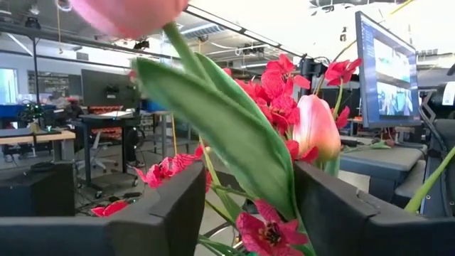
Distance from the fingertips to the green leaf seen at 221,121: 3.2 cm.
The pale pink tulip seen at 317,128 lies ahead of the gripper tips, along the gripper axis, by 3.9 cm.
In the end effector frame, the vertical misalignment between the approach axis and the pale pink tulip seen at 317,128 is 0.7 cm up.
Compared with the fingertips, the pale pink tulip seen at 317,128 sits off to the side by 4.5 cm right.
